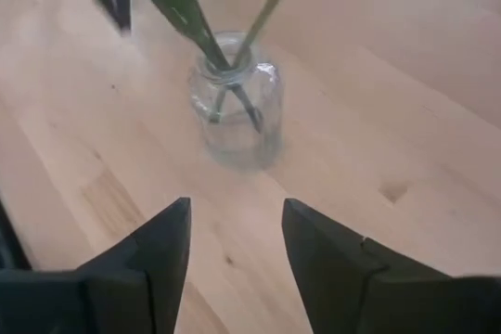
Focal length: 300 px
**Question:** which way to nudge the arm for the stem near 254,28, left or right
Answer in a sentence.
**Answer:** From the hand's current position, the stem near 254,28 is to the right.

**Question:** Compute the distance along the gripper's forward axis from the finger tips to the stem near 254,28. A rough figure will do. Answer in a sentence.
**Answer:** In the gripper's forward direction, the gap from the tips to the stem near 254,28 measures 221 millimetres.

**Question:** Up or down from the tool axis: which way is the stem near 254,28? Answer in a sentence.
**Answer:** For pointing at the stem near 254,28, the required vertical shift in the gripper's own frame is up.

